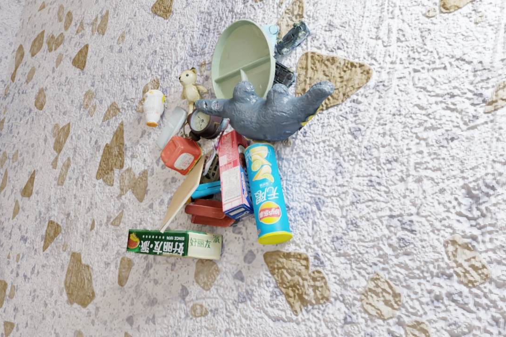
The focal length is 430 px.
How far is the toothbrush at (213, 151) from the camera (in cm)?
101.0
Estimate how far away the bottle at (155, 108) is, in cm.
130.7
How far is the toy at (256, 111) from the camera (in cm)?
93.9
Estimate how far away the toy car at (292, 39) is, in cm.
99.0
